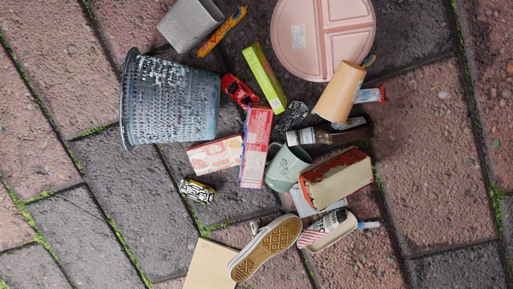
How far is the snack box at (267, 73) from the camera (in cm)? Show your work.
Opposite edges: (249, 46), (283, 111)
Actual size ~ 16.5 cm
Size in pixels = sqrt((283 - 249)**2 + (111 - 46)**2) = 73 px
Focal length ~ 370 px
Distance = focal length * actual size / size in pixels = 370 * 16.5 / 73 = 83.6 cm
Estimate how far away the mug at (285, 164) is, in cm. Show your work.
Opposite edges: (285, 142), (285, 192)
Actual size ~ 12.3 cm
Size in pixels = 192 - 142 = 50 px
Distance = focal length * actual size / size in pixels = 370 * 12.3 / 50 = 91.0 cm
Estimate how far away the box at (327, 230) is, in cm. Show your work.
Opposite edges: (298, 248), (353, 214)
Actual size ~ 16.8 cm
Size in pixels = sqrt((353 - 298)**2 + (248 - 214)**2) = 65 px
Distance = focal length * actual size / size in pixels = 370 * 16.8 / 65 = 95.6 cm
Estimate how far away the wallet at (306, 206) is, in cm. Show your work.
Opposite edges: (297, 211), (346, 198)
Actual size ~ 13.0 cm
Size in pixels = sqrt((346 - 297)**2 + (211 - 198)**2) = 51 px
Distance = focal length * actual size / size in pixels = 370 * 13.0 / 51 = 94.3 cm
